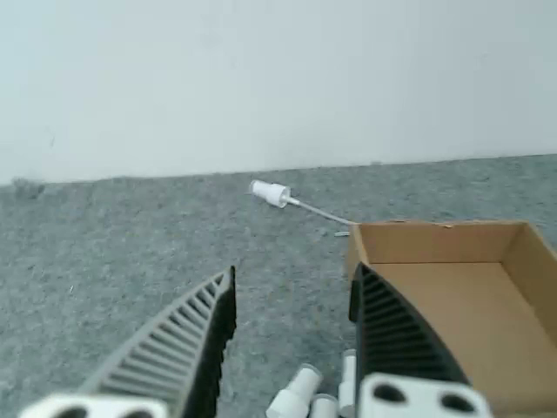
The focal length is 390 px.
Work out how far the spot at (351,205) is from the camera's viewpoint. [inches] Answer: ~21.8 in.
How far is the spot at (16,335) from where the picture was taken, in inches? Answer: ~14.4 in.
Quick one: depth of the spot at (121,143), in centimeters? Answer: ~56.7 cm.
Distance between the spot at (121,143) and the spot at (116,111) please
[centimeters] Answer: ~5.0 cm.
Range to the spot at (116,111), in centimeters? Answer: ~53.4 cm.
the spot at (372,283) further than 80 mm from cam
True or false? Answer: True.
